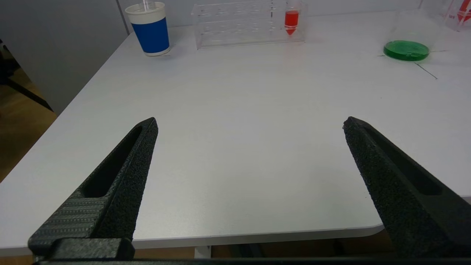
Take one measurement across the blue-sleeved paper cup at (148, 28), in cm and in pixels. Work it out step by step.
Real size ~ 7.0 cm
Endpoints: (136, 35), (166, 21)
Apparent size = sqrt((166 - 136)**2 + (35 - 21)**2) = 33 px
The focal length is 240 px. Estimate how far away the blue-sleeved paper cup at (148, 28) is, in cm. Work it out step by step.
Distance = focal length * real size / apparent size = 240 * 7.0 / 33 = 50.9 cm
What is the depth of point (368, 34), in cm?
53.5
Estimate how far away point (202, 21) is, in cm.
59.3
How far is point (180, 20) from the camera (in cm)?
66.8
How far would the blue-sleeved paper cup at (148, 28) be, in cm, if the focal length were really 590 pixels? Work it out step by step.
Distance = focal length * real size / apparent size = 590 * 7.0 / 33 = 125.2 cm
